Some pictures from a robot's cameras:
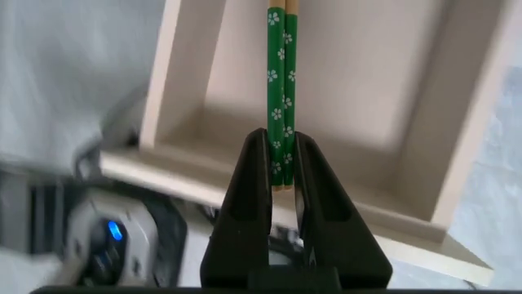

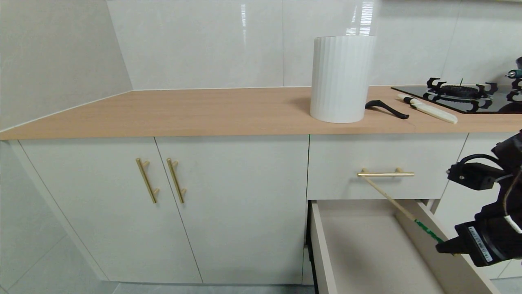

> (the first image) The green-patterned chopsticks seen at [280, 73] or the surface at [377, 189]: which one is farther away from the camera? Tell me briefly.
I think the surface at [377, 189].
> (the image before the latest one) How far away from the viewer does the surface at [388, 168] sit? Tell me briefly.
409 millimeters or so.
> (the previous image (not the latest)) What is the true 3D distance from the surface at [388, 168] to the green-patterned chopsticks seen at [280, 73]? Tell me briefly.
Just about 321 millimeters.
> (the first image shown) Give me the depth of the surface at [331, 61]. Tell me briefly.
The surface at [331, 61] sits about 408 millimeters away.
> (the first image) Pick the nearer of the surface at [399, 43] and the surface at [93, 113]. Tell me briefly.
The surface at [399, 43] sits closer.
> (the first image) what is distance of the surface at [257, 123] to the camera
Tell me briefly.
Roughly 436 millimeters.
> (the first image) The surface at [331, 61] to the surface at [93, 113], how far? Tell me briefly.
The distance is about 832 millimeters.
